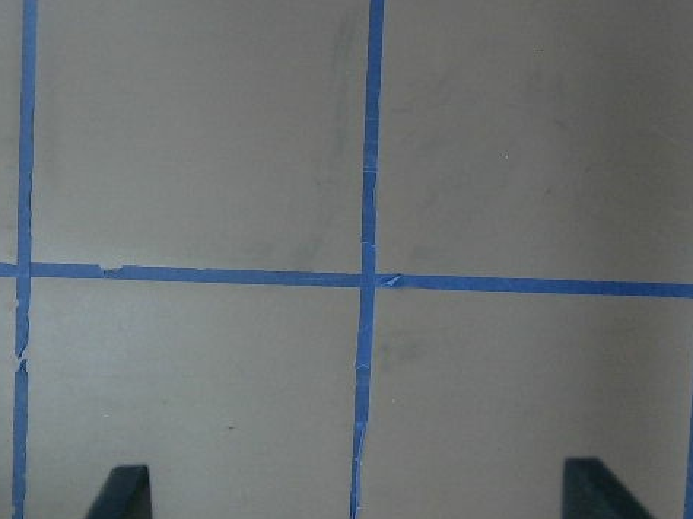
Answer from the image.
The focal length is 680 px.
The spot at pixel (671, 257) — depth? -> 0.491 meters
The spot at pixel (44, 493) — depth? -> 0.482 meters
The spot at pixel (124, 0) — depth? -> 0.456 meters
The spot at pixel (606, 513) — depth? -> 0.129 meters
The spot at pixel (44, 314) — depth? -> 0.471 meters
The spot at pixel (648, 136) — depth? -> 0.483 meters
